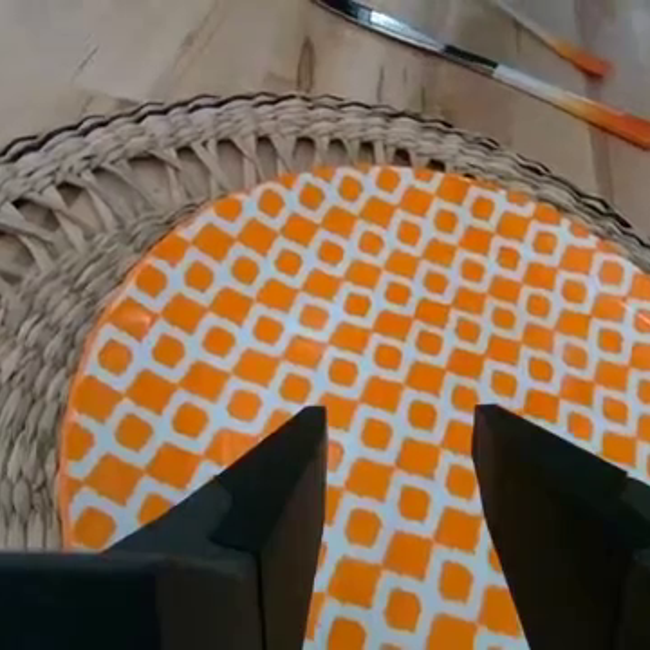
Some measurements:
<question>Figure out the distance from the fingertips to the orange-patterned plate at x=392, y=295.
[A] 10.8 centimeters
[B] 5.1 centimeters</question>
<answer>A</answer>
